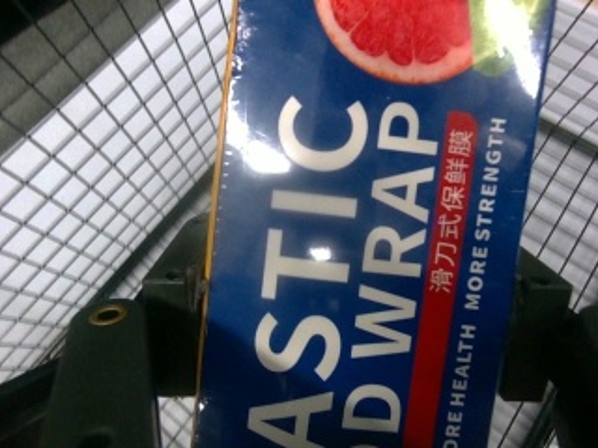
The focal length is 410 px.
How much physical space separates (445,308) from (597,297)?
0.608ft

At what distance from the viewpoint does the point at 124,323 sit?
0.200ft

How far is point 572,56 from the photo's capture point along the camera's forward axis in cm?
24.1

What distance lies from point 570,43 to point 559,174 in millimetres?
87

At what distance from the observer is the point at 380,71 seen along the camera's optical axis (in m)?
0.057

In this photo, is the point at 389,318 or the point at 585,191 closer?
the point at 389,318

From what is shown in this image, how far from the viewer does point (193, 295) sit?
2.52 inches

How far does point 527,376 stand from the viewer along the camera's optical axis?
66 millimetres

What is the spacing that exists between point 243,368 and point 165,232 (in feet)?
0.565

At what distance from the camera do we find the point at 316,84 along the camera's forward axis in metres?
0.057

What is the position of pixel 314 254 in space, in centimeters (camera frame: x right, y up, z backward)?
(0.2, -0.5, -6.0)

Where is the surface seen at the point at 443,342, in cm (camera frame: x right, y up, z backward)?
(2.2, -1.8, -6.1)

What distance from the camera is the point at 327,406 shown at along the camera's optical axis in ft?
0.202

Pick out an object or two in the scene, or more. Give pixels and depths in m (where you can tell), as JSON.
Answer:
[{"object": "basket mesh", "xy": [40, 187]}, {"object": "box", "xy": [376, 232], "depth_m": 0.059}]

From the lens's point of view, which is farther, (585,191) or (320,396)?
(585,191)

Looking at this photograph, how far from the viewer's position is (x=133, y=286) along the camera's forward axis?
21.0 centimetres
